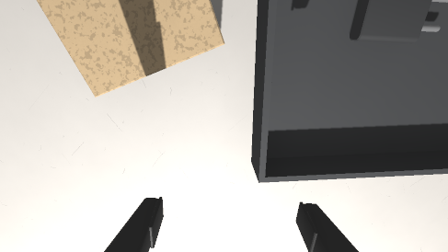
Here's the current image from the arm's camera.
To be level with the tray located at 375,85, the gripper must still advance 0.104 m.
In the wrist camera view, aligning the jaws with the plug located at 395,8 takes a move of 0.114 m right and 0.100 m up.
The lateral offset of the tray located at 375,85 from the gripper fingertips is 0.125 m right.
